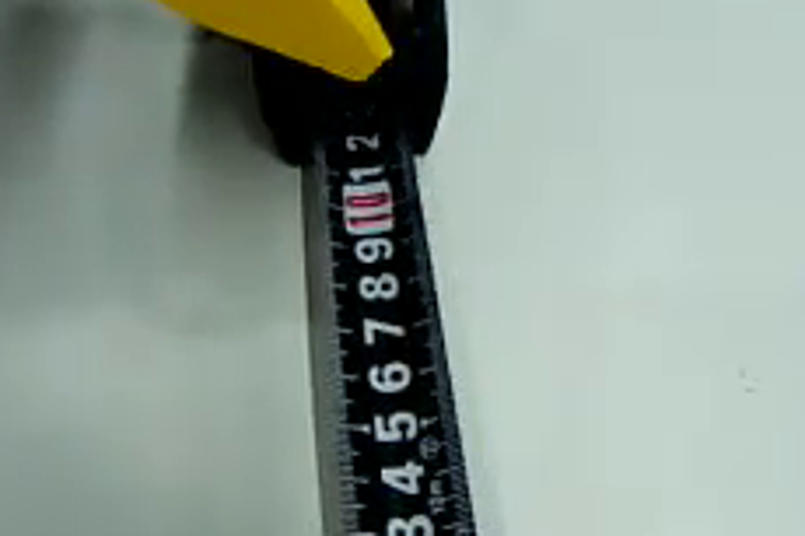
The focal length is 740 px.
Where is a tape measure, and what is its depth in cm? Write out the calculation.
Location: (400, 516)
Opposite edges: (322, 433), (453, 411)
Size in the image = √((453 - 322)² + (433 - 411)²) = 133 px
Physical size ≈ 2.4 cm
Distance = focal length · physical size / size in the image = 740 · 2.4 / 133 = 13.4 cm
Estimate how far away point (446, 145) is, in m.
0.18
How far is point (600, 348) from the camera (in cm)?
15.5
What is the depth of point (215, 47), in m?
0.20
